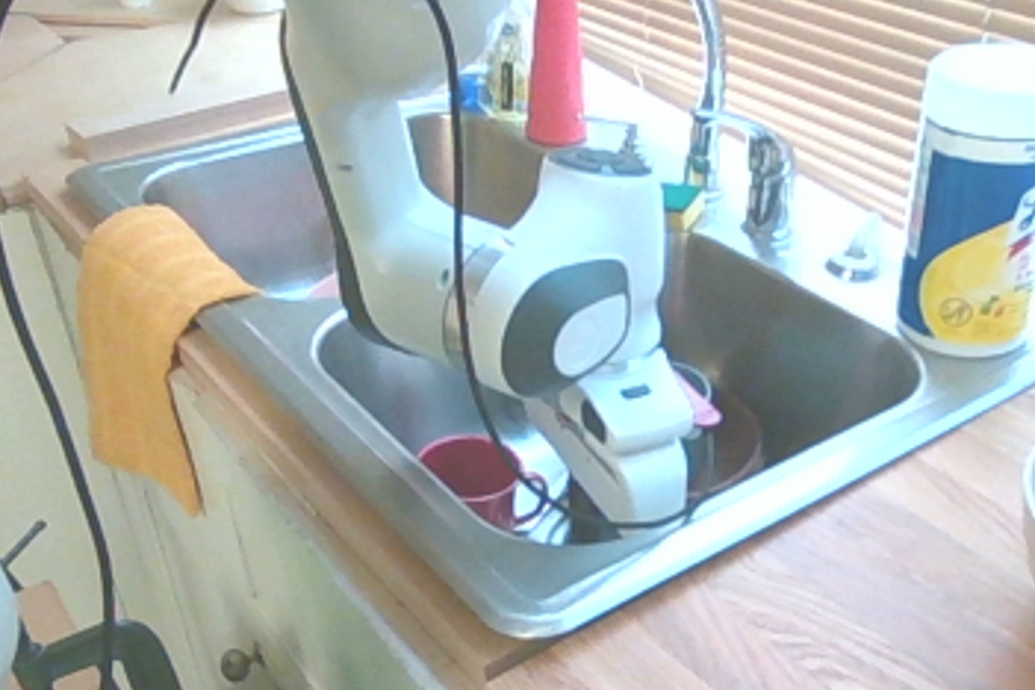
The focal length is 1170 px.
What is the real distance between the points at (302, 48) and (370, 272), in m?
0.168
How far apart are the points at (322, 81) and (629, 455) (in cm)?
31.1
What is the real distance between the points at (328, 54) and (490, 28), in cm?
7.8
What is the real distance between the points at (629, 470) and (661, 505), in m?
0.037
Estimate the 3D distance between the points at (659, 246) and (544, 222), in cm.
9.1
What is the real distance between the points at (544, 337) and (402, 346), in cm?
11.0
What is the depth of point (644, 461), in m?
0.777
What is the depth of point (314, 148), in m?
0.656
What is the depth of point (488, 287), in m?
0.679
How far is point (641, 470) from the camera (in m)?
0.776
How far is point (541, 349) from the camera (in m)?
0.677
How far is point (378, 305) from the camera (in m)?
0.721
